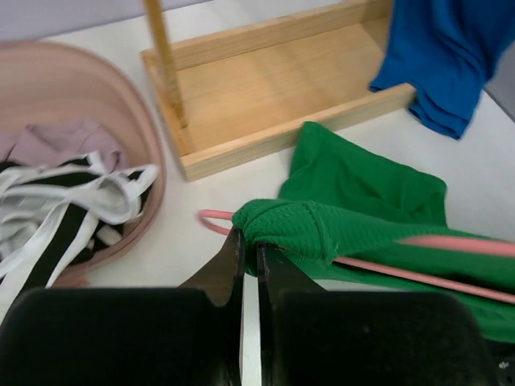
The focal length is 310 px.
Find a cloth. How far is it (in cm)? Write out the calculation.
Pixel: (447, 44)
Endpoints: (388, 41), (494, 72)
Span in the image = √((494 − 388)² + (72 − 41)²) = 110 px
True span ≈ 18.5 cm
Depth = focal length × true span ÷ span in the image = 310 × 18.5 ÷ 110 = 52.1 cm
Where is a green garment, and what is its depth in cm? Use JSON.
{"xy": [351, 223], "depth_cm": 14.1}
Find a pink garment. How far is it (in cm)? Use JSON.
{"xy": [49, 145], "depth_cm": 45.2}
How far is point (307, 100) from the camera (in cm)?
56.0
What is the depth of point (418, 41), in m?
0.553
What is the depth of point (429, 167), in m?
0.522
